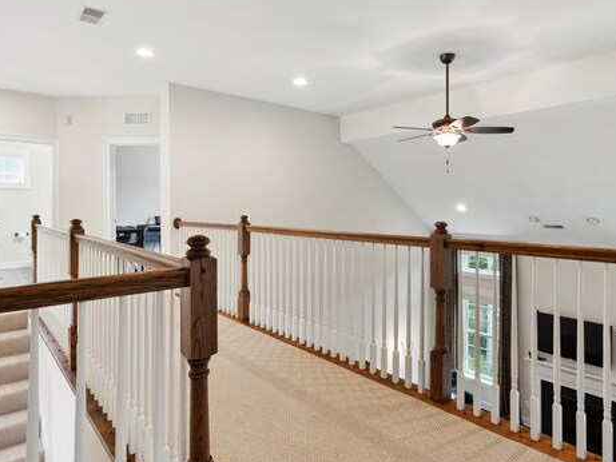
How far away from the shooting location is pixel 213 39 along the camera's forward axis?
3.90 meters

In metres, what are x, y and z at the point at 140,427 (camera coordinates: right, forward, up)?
(-0.71, 1.86, -0.84)

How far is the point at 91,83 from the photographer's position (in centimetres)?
539

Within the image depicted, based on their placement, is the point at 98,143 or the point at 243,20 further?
the point at 98,143

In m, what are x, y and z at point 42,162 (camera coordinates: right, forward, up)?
(-5.10, 8.48, 1.33)

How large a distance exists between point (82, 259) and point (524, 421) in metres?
8.00

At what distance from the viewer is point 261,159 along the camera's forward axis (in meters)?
6.09

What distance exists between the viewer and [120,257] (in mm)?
1888

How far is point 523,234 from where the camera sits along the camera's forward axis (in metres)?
7.87

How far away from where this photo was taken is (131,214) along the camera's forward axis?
9.61 meters

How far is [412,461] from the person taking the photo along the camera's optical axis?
6.46 feet

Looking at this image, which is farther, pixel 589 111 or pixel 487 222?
pixel 487 222

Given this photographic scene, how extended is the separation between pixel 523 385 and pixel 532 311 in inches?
281

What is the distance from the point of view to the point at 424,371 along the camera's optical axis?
269 cm

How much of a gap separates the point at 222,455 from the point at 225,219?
3961 millimetres

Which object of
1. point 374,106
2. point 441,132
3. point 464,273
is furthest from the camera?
point 464,273

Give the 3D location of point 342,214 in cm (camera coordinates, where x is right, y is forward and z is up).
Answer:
(62, 727, 29)

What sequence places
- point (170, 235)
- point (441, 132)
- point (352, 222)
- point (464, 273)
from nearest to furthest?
point (441, 132) → point (170, 235) → point (352, 222) → point (464, 273)

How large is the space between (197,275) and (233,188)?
4.54 metres

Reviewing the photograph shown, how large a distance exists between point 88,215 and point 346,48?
4.29 metres

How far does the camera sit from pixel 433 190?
7.58 m

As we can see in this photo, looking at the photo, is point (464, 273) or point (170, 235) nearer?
point (170, 235)

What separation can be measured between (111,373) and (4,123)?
195 inches
